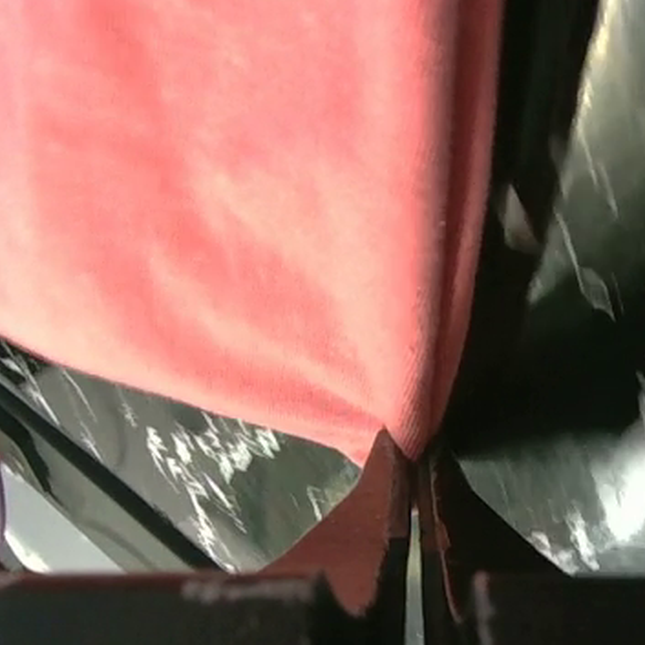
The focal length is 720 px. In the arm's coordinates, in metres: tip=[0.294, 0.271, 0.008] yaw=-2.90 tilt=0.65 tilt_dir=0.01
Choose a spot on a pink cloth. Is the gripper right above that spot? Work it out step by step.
Pink cloth: pixel (190, 136)
Going straight down, the gripper lands at: (425, 435)
Gap right in the image ≈ -0.047 m
Gap up in the image ≈ 0.057 m
Image right, in the arm's axes = (cos(yaw), sin(yaw)) = (cos(-2.90), sin(-2.90)) = (-0.971, -0.239)
Image up, in the arm's axes = (-sin(yaw), cos(yaw)) = (0.239, -0.971)
Move = gap right * image right + gap up * image up = -0.047 * (-0.971, -0.239) + 0.057 * (0.239, -0.971) = (0.059, -0.044) m
Target = tip + move = (0.294, 0.271) + (0.059, -0.044) = (0.353, 0.227) m
Distance to move = sqrt(0.059^2 + (-0.044)^2) = 0.074 m
Lined up (within 0.02 m)? 0.074 >= 0.02, so no
